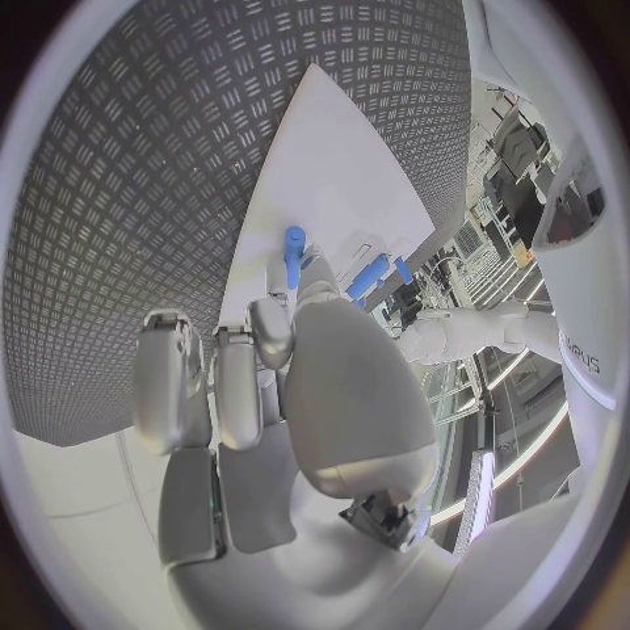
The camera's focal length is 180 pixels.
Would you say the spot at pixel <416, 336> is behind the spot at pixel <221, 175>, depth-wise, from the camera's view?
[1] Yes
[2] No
1
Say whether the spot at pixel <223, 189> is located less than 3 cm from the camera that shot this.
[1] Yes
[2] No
2
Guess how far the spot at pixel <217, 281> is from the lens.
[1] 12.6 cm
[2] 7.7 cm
1
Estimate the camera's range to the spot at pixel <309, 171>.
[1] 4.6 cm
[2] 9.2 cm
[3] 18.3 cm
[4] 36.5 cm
2
